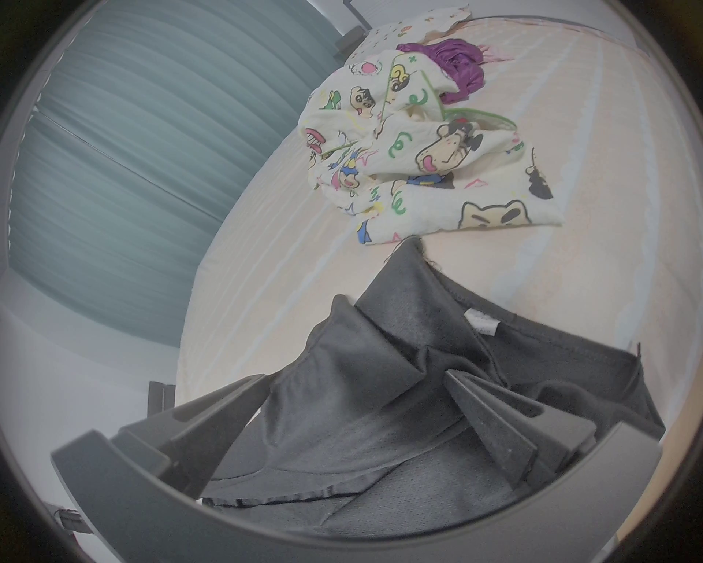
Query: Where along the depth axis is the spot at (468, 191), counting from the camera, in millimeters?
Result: 109 mm
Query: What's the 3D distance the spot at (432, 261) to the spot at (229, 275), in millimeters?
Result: 486 mm
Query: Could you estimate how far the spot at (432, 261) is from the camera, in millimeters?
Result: 132 mm
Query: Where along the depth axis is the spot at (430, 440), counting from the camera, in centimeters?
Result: 7.2 cm
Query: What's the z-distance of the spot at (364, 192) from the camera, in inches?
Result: 7.0 in
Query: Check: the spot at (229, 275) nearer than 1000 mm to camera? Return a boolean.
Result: True
